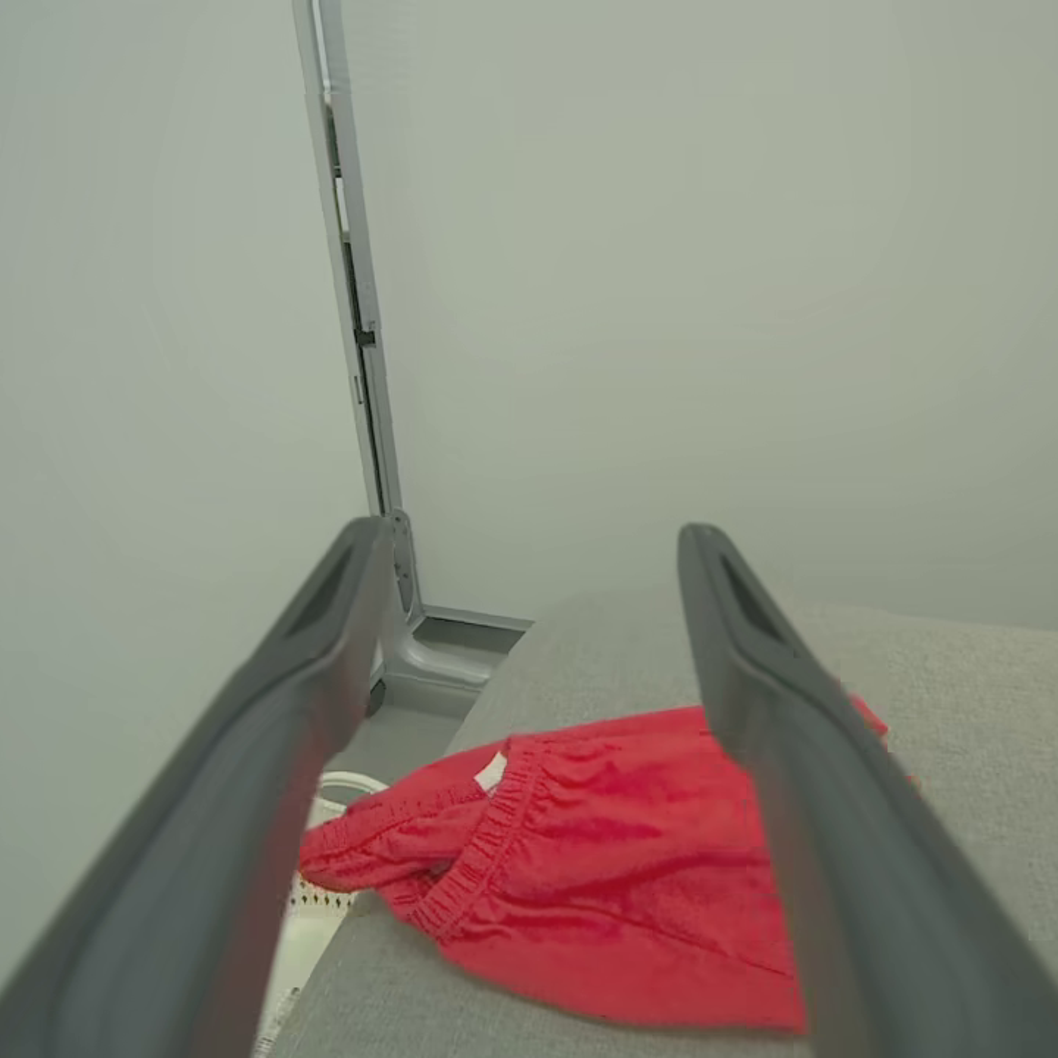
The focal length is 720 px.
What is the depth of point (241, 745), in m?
0.069
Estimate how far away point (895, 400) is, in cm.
76.3
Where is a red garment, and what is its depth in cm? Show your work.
Pixel: (579, 879)
Edges: (517, 736), (564, 1008)
Apparent size = sqrt((564 - 517)**2 + (1008 - 736)**2) = 276 px
True size ~ 12.5 cm
Depth = focal length * true size / apparent size = 720 * 12.5 / 276 = 32.6 cm
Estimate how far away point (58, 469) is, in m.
0.489
